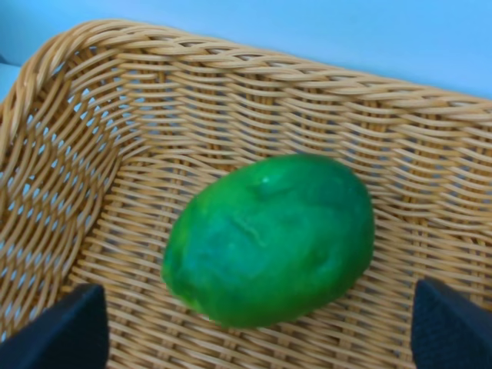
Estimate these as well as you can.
Q1. Across and up/down, how far is the tan basket at x=125, y=115 from where the TCP is pointing? [inches] Format: JSON Positive means right and down.
A1. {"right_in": -2.5, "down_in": -0.8}

Q2. How far would the fingers have to move in a straight line to touch the pebbly light green round fruit at x=274, y=241? [inches] Format: JSON
A2. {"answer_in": 1.6}

Q3. How far does the TCP still need to travel forward to reach the level of the tan basket at x=125, y=115? [inches] Format: JSON
A3. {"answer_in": 4.9}

